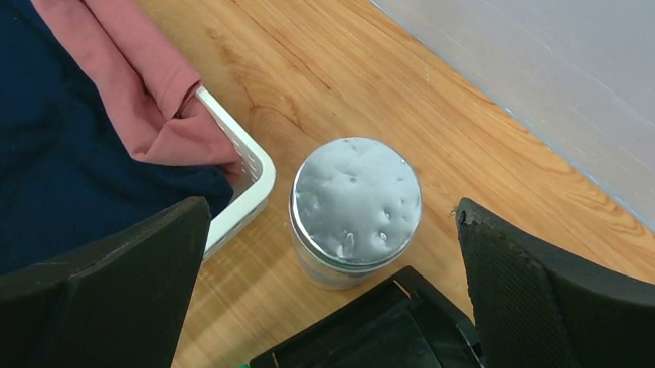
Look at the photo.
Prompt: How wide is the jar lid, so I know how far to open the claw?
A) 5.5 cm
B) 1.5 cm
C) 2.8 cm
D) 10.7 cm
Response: A)

